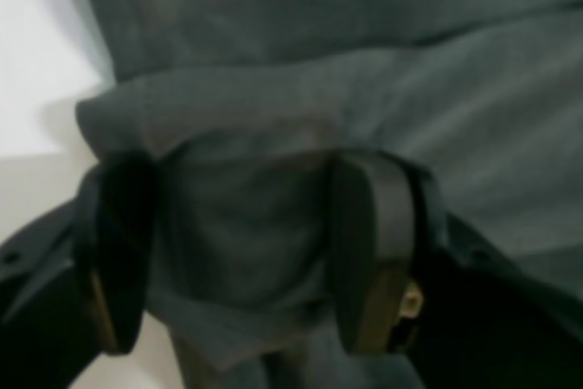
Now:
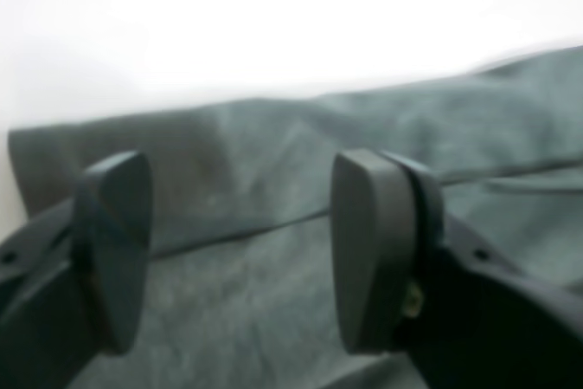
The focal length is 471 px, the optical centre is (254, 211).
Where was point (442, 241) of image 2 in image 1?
on the gripper
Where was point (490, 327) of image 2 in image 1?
on the gripper
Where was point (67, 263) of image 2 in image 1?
on the gripper
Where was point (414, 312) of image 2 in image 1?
on the gripper
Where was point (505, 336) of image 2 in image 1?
on the gripper
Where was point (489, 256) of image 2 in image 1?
on the gripper
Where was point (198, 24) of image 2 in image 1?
out of view
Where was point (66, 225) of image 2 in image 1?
on the gripper
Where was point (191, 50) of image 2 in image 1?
out of view
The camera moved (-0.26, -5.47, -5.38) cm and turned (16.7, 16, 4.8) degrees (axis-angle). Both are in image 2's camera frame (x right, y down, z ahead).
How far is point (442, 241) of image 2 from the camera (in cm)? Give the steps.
Same point in image 1: it moves with the camera, so can't triangulate
Depth by eye ≈ 8.2 cm
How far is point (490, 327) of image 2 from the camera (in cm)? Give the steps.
Same point in image 1: it moves with the camera, so can't triangulate
Depth by eye ≈ 7.3 cm
